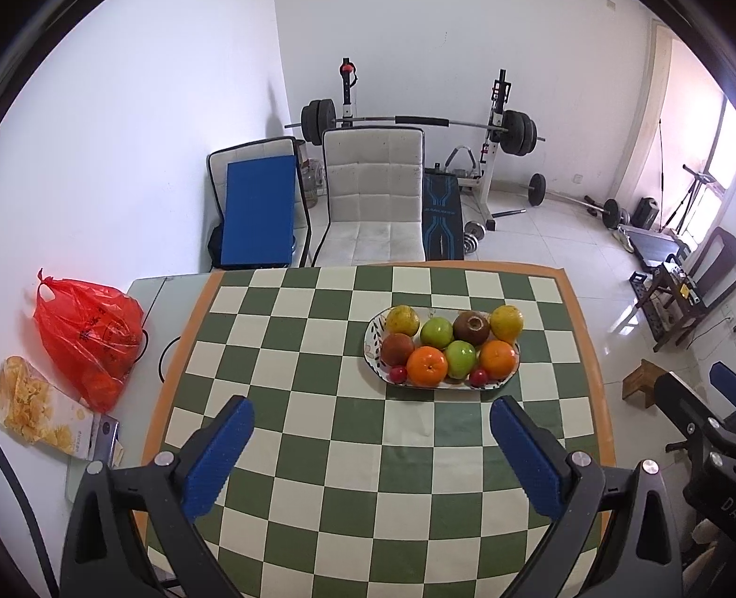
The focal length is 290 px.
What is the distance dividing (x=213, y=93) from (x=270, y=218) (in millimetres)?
722

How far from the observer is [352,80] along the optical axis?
1.488 metres

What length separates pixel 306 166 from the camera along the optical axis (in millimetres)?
1980

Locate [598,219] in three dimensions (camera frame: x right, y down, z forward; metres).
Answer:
(2.271, -0.823, 2.091)

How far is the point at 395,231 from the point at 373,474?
1006mm

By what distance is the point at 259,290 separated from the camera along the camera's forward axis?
0.616 m

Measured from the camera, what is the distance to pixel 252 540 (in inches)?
11.86

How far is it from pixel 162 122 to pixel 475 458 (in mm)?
1289

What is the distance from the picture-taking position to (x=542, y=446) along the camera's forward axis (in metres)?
0.071

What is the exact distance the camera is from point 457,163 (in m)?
2.053

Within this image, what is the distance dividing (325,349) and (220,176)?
3.342ft

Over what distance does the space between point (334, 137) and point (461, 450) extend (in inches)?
43.52

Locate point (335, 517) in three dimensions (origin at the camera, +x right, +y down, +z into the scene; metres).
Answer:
(-0.049, 0.321, 0.334)

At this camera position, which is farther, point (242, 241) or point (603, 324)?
point (603, 324)

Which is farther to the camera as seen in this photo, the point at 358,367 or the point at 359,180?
the point at 359,180

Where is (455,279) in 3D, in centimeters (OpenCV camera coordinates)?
(19.3, -4.4, 61.4)

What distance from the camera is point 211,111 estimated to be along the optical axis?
0.956 metres

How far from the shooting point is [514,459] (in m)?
0.083

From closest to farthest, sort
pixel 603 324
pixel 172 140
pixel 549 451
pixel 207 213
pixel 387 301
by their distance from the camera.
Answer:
pixel 549 451 → pixel 387 301 → pixel 172 140 → pixel 207 213 → pixel 603 324

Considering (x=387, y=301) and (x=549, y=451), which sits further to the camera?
(x=387, y=301)

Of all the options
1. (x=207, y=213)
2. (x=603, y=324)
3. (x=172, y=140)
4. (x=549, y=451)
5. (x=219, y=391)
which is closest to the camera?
(x=549, y=451)

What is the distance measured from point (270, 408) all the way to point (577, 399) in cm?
56.8

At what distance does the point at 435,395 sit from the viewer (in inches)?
17.82
